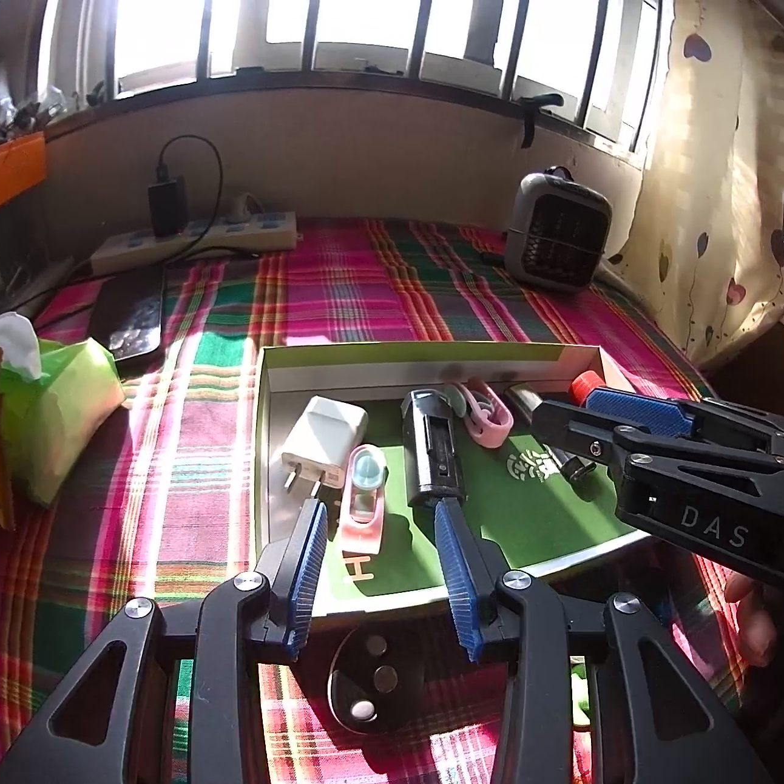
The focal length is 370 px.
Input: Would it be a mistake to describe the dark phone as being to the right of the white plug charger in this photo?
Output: yes
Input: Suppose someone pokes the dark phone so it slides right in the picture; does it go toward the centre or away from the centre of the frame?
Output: toward the centre
